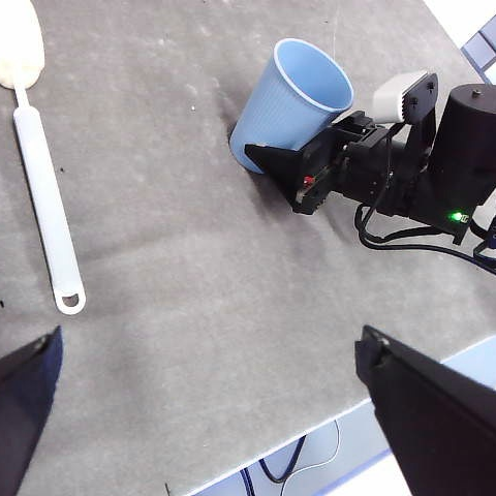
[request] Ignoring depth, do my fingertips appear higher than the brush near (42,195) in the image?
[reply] No.
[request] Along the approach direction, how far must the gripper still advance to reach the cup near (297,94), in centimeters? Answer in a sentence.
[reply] The remaining forward travel before the fingers are even with the cup near (297,94) is 26.2cm.
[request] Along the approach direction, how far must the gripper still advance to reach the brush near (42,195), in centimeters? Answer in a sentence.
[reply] The remaining forward travel before the fingers are even with the brush near (42,195) is 21.0cm.
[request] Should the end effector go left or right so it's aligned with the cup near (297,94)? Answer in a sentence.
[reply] For alignment with the cup near (297,94), the direction of travel is right.
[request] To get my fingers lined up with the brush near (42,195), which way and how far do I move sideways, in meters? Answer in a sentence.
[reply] The arm's lateral step to align the jaws with the brush near (42,195) is 0.119m to the left.
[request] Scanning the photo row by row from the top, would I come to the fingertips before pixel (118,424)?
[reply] Yes.
